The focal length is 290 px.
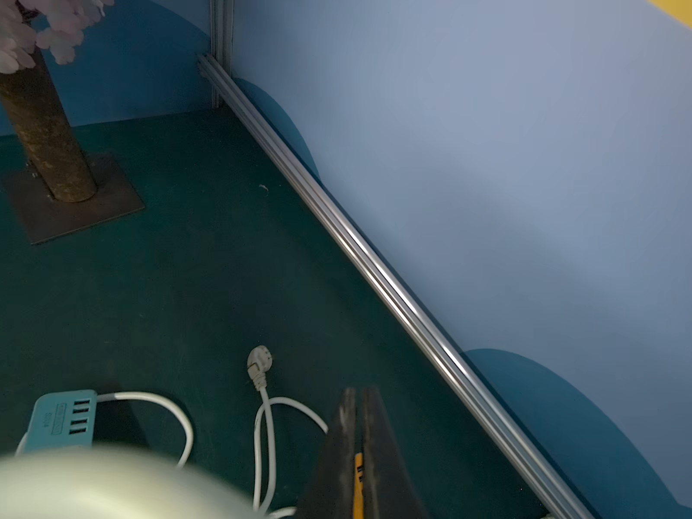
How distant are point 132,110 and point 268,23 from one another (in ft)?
1.142

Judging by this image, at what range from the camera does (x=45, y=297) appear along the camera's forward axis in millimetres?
406

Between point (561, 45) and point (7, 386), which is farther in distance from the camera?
point (7, 386)

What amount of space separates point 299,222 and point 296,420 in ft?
1.151

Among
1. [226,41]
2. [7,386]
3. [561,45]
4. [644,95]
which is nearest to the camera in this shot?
[644,95]

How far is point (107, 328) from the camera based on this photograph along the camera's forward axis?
41.3cm

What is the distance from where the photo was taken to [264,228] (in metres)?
0.585

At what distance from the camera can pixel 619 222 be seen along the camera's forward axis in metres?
0.283

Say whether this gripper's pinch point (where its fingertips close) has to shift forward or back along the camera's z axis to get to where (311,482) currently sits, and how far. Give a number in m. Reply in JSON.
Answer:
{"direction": "back", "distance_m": 0.032}

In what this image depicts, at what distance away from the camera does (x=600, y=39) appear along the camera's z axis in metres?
0.239

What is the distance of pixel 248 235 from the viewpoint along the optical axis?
1.853 ft

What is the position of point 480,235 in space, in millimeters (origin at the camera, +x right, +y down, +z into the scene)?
(187, -32, 397)

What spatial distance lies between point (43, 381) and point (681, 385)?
0.708m

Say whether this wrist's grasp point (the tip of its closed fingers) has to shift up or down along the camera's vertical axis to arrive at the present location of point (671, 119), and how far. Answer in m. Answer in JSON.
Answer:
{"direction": "up", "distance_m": 0.155}

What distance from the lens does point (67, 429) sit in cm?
32.0

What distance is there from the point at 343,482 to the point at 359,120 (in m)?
0.483

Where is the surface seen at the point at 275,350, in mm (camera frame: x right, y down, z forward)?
(-111, 133, 469)

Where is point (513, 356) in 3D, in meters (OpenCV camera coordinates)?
(0.248, 0.132, 0.430)

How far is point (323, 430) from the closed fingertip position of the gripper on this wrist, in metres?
0.380

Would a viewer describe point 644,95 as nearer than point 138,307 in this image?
Yes

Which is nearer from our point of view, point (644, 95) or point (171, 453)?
point (644, 95)

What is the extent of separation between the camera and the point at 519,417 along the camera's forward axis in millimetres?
459

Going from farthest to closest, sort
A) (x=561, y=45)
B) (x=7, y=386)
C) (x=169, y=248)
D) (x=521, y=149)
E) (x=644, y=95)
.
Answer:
(x=169, y=248)
(x=7, y=386)
(x=521, y=149)
(x=561, y=45)
(x=644, y=95)

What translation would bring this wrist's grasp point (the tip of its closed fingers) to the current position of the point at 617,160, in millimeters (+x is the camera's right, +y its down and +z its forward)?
(255, -134, 168)

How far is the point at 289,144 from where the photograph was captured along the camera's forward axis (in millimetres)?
627

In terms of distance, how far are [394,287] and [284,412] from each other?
24.5 centimetres

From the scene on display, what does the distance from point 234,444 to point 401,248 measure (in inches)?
14.31
